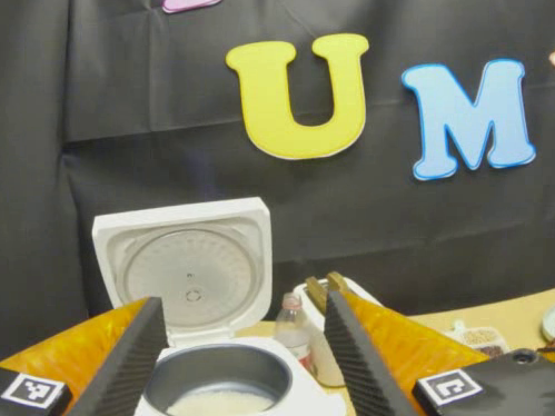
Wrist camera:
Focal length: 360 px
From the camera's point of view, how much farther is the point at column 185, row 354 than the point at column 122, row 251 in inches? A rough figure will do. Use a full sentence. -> The distance from the camera to the point at column 185, row 354 exceeds that to the point at column 122, row 251 by 3 in.
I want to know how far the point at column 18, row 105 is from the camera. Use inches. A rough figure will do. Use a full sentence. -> Seen from the camera, the point at column 18, row 105 lies at a depth of 28 in.
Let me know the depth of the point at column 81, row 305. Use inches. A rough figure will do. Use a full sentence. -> The z-distance from the camera to the point at column 81, row 305 is 37 in.
